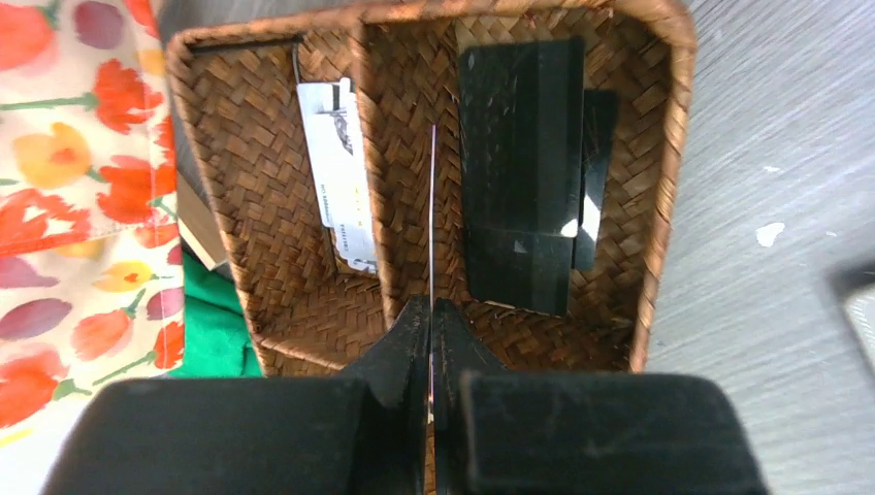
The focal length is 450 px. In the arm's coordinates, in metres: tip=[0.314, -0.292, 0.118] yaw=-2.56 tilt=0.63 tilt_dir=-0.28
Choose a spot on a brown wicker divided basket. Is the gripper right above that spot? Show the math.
Brown wicker divided basket: at (320, 309)
Spot straight below the gripper: (510, 220)
Gap right in the image ≈ -0.102 m
Gap up in the image ≈ -0.062 m
Image right, in the arm's axes = (cos(yaw), sin(yaw)) = (cos(-2.56), sin(-2.56)) = (-0.836, -0.549)
Image up, in the arm's axes = (-sin(yaw), cos(yaw)) = (0.549, -0.836)
Move = gap right × image right + gap up × image up = -0.102 × (-0.836, -0.549) + (-0.062) × (0.549, -0.836) = (0.051, 0.108) m
New position = tip + move = (0.314, -0.292) + (0.051, 0.108) = (0.365, -0.184) m
Length of the move = √(0.051² + 0.108²) = 0.119 m
Lined up (within 0.02 m)? 0.119 ≥ 0.02, so no
